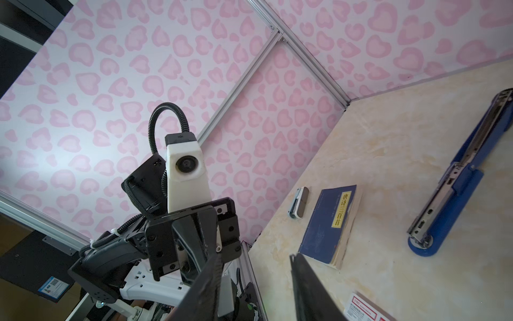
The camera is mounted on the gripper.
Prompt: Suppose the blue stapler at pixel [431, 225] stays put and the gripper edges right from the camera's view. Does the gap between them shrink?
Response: Yes.

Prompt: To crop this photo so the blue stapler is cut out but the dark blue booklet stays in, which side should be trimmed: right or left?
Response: Right.

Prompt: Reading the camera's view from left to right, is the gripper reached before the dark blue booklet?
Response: Yes.

